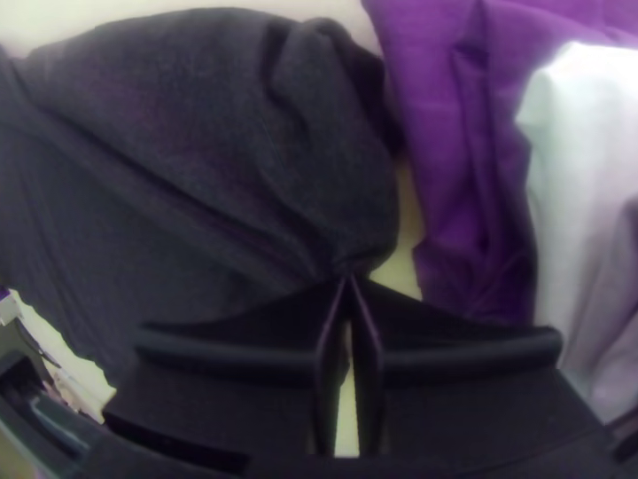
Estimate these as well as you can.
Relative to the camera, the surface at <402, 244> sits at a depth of 0.148m.
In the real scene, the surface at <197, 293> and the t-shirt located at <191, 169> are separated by 0.078m, point to point.
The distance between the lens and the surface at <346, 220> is 0.120m.
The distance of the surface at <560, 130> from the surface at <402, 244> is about 0.108m.
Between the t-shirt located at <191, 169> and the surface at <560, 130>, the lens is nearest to the surface at <560, 130>.
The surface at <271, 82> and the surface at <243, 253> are 0.074m apart.
